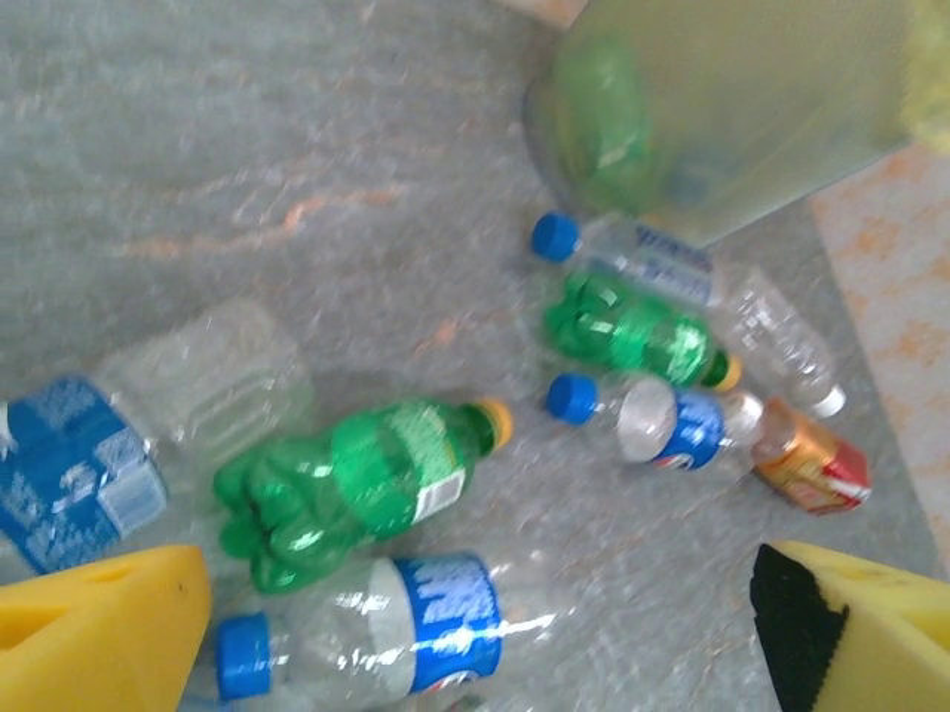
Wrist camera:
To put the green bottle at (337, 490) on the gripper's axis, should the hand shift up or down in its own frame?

It's down.

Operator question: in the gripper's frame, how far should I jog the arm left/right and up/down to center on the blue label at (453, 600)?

You'd move 0.9 centimetres left and 13.0 centimetres down.

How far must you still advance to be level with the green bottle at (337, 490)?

Estimated 11.8 centimetres.

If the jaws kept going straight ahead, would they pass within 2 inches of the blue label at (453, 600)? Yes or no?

no

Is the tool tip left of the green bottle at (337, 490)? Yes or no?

no

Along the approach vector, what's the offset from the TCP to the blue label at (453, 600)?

10.9 centimetres more.

